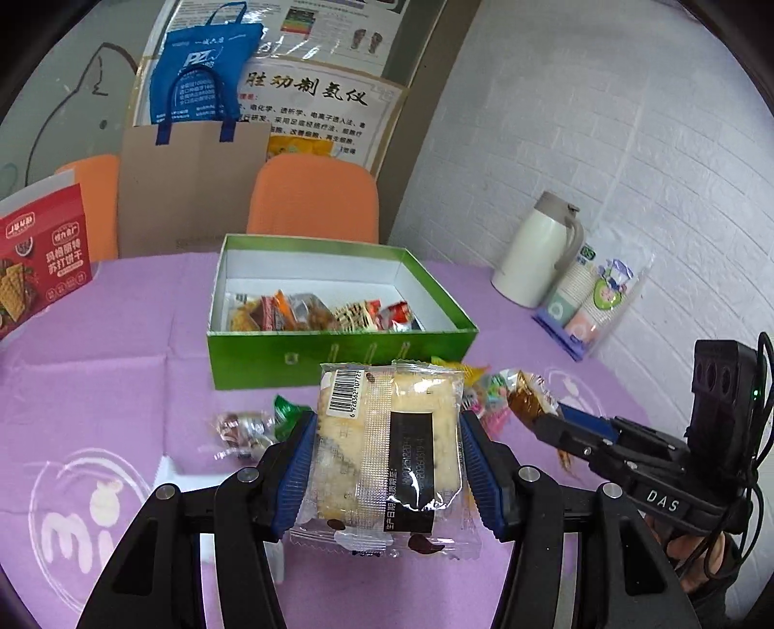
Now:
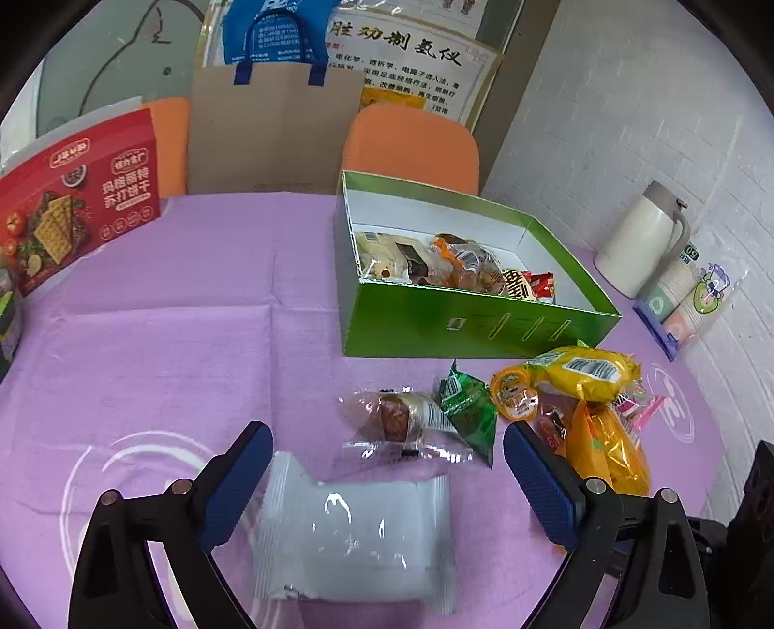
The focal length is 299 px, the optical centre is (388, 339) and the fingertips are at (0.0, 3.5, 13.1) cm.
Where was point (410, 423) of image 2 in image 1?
[241, 433]
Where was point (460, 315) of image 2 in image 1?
[293, 351]
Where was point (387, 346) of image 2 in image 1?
[244, 380]
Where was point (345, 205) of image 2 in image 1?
[215, 271]
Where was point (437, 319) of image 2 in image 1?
[275, 356]
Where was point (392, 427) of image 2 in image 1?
[227, 438]
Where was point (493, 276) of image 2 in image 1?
[325, 317]
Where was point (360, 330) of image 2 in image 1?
[221, 370]
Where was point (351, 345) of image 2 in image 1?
[217, 381]
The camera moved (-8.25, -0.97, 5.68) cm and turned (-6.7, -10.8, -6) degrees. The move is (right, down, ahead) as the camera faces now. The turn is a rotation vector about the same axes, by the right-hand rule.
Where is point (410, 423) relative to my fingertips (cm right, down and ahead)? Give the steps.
In image 1: (241, 433)
Lens distortion: too large to triangulate
Depth by eye ~ 14.8 cm
Right of the camera = (x - centre x) * depth / focal length = (410 - 388) * 14.8 / 299 = 1.1 cm
Down from the camera = (y - centre y) * depth / focal length = (423 - 339) * 14.8 / 299 = 4.2 cm
From the fingertips = (right, down, depth) - fingertips = (1.1, 4.2, 14.8) - (0.0, 3.5, 13.1) = (1.1, 0.7, 1.7) cm
Is that point where the fingertips would close? maybe
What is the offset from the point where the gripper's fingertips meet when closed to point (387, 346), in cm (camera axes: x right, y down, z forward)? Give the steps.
In image 1: (244, 380)
Lens distortion: too large to triangulate
Depth by eye ~ 21.1 cm
Right of the camera = (x - centre x) * depth / focal length = (387 - 388) * 21.1 / 299 = -0.1 cm
Down from the camera = (y - centre y) * depth / focal length = (346 - 339) * 21.1 / 299 = 0.5 cm
From the fingertips = (right, down, depth) - fingertips = (-0.1, 0.5, 21.1) - (0.0, 3.5, 13.1) = (-0.1, -3.0, 8.0) cm
Is that point where the fingertips would close? no
